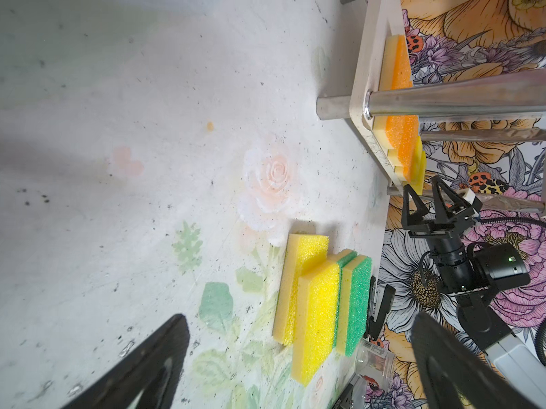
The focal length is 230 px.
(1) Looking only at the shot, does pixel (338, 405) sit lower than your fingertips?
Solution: Yes.
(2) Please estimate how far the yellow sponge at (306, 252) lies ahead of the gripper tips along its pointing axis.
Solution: 149 millimeters.
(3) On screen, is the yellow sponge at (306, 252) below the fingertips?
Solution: No.
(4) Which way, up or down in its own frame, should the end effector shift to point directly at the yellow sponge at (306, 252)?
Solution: Down.
